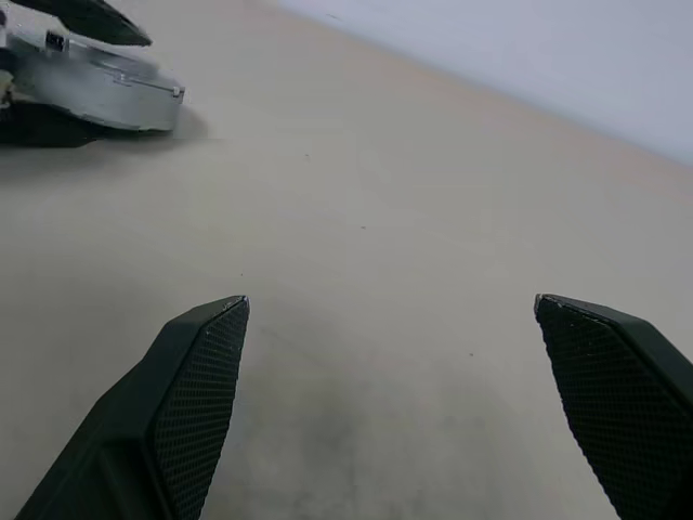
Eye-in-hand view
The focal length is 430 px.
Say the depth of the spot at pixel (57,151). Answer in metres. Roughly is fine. 0.19 metres.
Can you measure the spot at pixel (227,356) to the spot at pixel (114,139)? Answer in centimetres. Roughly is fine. 17 centimetres.
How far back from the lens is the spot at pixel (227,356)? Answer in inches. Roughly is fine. 3 inches.
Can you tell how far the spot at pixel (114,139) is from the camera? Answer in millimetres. 210 millimetres.
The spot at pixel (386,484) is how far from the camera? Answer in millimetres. 118 millimetres.
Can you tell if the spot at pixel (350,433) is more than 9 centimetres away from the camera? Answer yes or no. Yes.
